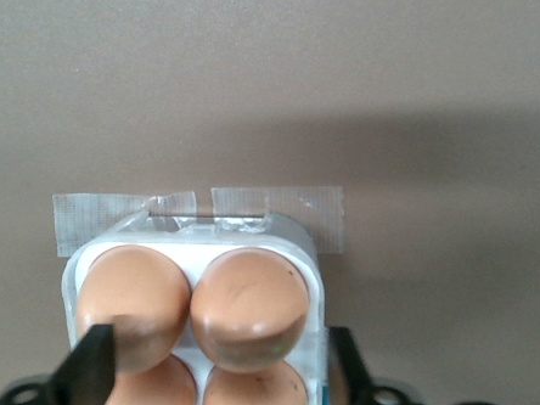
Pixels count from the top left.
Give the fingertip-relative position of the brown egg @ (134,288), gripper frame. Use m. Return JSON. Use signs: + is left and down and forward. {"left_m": 0.032, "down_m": -0.018, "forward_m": 0.007}
